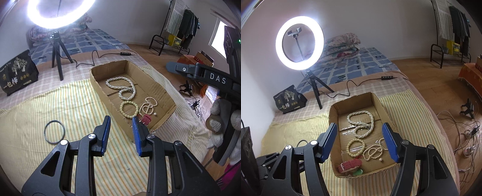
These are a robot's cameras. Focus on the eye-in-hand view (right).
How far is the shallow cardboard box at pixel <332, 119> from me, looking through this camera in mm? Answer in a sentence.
In this image, the depth of the shallow cardboard box at pixel <332, 119> is roughly 313 millimeters.
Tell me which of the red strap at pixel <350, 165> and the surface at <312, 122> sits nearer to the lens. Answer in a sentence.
The nearer to the camera, of the red strap at pixel <350, 165> and the surface at <312, 122>, is the red strap at pixel <350, 165>.
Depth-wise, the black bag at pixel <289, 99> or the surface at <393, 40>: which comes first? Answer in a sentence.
In the depth comparison of the black bag at pixel <289, 99> and the surface at <393, 40>, the closer one is the black bag at pixel <289, 99>.
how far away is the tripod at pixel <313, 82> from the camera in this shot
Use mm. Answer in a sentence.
Seen from the camera, the tripod at pixel <313, 82> lies at a depth of 422 millimeters.
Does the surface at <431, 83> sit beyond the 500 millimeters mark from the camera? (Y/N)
Y
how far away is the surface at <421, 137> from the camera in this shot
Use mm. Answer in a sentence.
The distance from the camera to the surface at <421, 137> is 225 millimeters.
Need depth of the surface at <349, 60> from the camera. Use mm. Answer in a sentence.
The surface at <349, 60> sits 1023 millimeters from the camera.
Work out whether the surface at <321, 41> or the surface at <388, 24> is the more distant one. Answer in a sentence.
In terms of distance to the camera, between the surface at <321, 41> and the surface at <388, 24> the larger belongs to the surface at <388, 24>.
